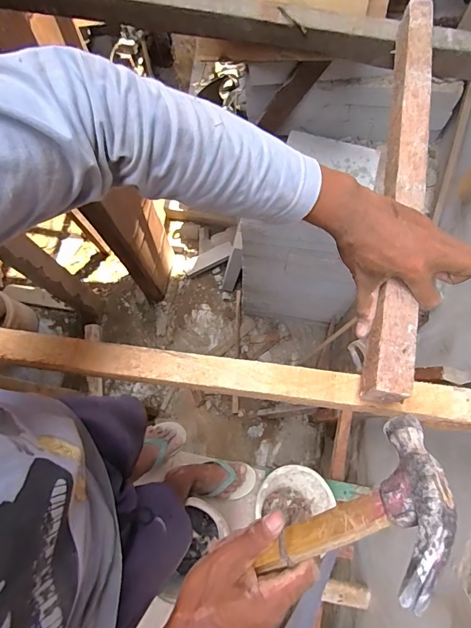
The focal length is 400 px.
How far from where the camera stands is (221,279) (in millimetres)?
2691

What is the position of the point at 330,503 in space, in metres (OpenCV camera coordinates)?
(0.285, 0.564, 1.213)

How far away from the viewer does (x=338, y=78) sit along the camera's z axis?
104.2 cm

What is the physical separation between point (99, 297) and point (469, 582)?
2446mm

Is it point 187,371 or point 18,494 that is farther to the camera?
point 187,371

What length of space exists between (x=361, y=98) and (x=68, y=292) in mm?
1715

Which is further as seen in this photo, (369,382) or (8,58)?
(369,382)

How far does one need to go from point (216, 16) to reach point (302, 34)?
0.141m

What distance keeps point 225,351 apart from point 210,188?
2.394 metres

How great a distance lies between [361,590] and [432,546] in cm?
123.4

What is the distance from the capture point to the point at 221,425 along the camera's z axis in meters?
2.527

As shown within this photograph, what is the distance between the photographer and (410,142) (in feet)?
1.484

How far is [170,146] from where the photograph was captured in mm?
289

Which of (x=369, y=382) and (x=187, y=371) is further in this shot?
(x=187, y=371)

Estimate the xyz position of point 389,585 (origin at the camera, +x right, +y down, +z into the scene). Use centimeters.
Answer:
(46.4, 81.3, 122.7)

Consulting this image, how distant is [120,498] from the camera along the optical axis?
60.1 centimetres

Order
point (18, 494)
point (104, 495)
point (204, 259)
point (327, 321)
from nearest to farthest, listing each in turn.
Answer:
point (18, 494) → point (104, 495) → point (327, 321) → point (204, 259)

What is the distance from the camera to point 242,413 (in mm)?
2487

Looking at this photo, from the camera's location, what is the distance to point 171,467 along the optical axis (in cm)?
132.9

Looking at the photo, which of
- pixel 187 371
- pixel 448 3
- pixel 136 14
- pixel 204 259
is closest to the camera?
pixel 187 371

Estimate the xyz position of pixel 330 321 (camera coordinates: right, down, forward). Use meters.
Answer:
(0.581, 0.041, 2.399)

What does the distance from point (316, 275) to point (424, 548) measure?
5.558ft

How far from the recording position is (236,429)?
2.520m
